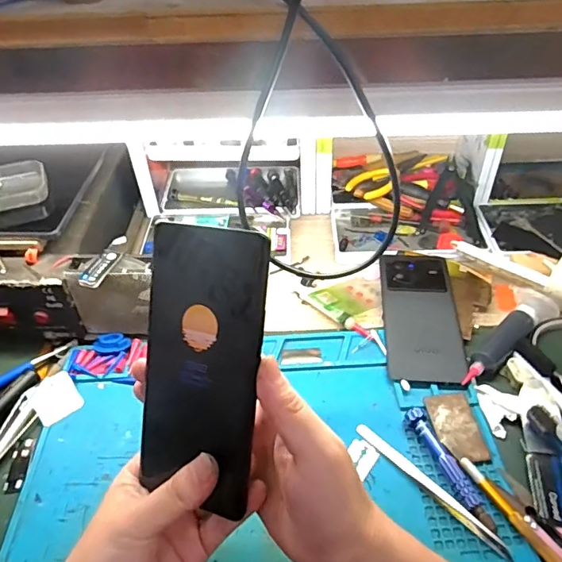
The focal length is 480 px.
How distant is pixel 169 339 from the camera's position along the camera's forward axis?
0.928 feet

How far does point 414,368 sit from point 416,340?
0.03m

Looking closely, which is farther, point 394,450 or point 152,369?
point 394,450

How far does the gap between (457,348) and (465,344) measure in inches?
0.56

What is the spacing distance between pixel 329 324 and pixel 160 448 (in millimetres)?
244

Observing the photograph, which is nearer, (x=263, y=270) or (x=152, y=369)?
(x=263, y=270)

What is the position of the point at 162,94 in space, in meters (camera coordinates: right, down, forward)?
(-0.078, -0.123, 0.318)

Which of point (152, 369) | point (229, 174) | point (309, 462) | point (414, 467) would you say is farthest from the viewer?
point (229, 174)

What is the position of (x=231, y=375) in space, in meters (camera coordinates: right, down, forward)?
(-0.028, 0.052, 0.269)

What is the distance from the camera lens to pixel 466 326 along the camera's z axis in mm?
473

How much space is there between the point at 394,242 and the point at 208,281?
371mm

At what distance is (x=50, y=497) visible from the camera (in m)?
0.38

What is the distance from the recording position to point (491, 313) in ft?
1.64

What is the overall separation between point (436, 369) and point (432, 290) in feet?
0.32

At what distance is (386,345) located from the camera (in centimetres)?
46.4

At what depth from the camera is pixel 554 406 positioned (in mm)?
403

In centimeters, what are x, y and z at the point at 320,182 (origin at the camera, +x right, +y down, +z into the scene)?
(4.9, -12.2, 59.8)

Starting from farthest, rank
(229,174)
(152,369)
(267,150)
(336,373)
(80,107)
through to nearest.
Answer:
(229,174) → (267,150) → (336,373) → (80,107) → (152,369)

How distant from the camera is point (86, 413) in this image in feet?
1.40

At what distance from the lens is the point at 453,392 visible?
423mm

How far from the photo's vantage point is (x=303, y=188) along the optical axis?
0.60 m

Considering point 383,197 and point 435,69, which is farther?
point 383,197

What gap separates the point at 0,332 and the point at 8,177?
15.7 centimetres
